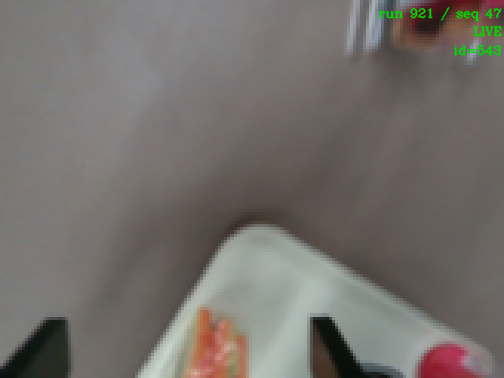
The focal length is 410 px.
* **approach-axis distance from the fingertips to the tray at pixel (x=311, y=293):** 16.5 cm.
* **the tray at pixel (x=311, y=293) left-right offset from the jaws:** Right 8.2 cm.
